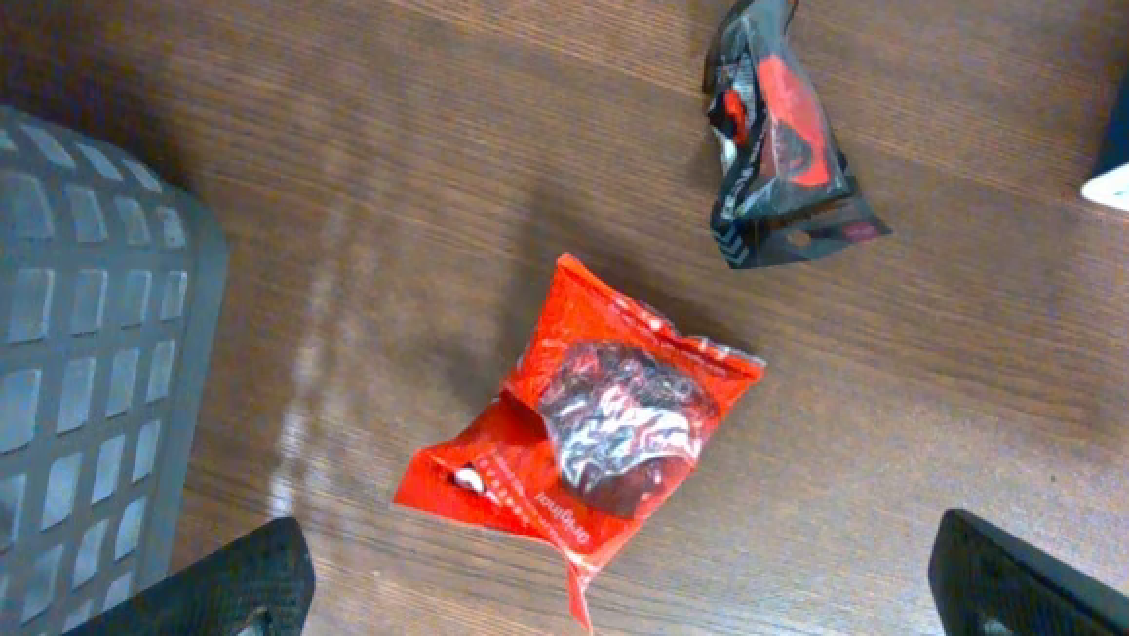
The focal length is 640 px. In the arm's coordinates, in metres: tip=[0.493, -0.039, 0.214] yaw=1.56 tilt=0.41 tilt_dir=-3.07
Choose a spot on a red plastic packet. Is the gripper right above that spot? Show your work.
Red plastic packet: pixel (574, 457)
Where the gripper would land: (637, 381)
Error right in the picture ≈ -0.029 m
Error up in the picture ≈ -0.035 m
Picture right, in the arm's axes = (cos(yaw), sin(yaw)) = (cos(1.56), sin(1.56)) = (0.011, 1.000)
Picture up, in the arm's axes = (-sin(yaw), cos(yaw)) = (-1.000, 0.011)
Move = error right × picture right + error up × picture up = -0.029 × (0.011, 1.000) + (-0.035) × (-1.000, 0.011) = (0.035, -0.029) m
Goal = tip + move = (0.493, -0.039) + (0.035, -0.029) = (0.528, -0.068) m
Distance to move = √(0.035² + (-0.029)²) = 0.045 m
Lined up (within 0.02 m)? 0.045 ≥ 0.02, so no
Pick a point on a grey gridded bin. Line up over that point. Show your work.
Grey gridded bin: pixel (110, 238)
Where the gripper would land: (637, 381)
Error right in the picture ≈ -0.192 m
Error up in the picture ≈ 0.057 m
Picture right, in the arm's axes = (cos(yaw), sin(yaw)) = (cos(1.56), sin(1.56)) = (0.011, 1.000)
Picture up, in the arm's axes = (-sin(yaw), cos(yaw)) = (-1.000, 0.011)
Move = error right × picture right + error up × picture up = -0.192 × (0.011, 1.000) + 0.057 × (-1.000, 0.011) = (-0.059, -0.191) m
Goal = tip + move = (0.493, -0.039) + (-0.059, -0.191) = (0.434, -0.230) m
Distance to move = √((-0.059)² + (-0.191)²) = 0.200 m
Lined up before the move (within 0.02 m)? 0.200 ≥ 0.02, so no
